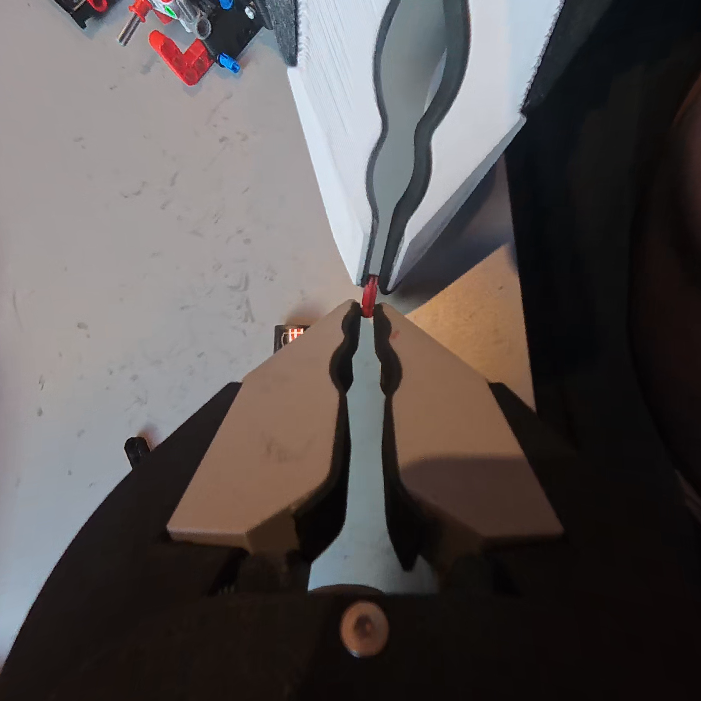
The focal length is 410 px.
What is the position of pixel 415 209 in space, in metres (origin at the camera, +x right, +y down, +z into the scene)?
(0.019, -0.041, 0.117)

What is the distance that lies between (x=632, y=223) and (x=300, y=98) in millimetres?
199

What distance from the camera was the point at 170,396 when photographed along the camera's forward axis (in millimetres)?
178

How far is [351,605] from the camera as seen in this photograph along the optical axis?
0.053 meters

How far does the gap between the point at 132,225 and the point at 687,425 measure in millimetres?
274

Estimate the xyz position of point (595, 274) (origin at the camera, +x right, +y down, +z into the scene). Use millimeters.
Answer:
(136, -42, 218)

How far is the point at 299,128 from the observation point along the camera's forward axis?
0.588ft

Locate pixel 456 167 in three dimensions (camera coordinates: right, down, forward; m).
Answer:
(0.030, -0.051, 0.111)

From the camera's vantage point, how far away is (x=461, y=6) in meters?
0.092

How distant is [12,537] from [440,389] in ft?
0.673

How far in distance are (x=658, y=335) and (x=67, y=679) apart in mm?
234

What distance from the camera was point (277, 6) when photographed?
0.092 meters

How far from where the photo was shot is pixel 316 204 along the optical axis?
173mm

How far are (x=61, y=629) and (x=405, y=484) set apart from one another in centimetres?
5.2

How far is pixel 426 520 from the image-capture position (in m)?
0.068

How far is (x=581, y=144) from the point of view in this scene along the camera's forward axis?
0.741ft

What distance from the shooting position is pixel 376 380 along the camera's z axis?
0.513 feet
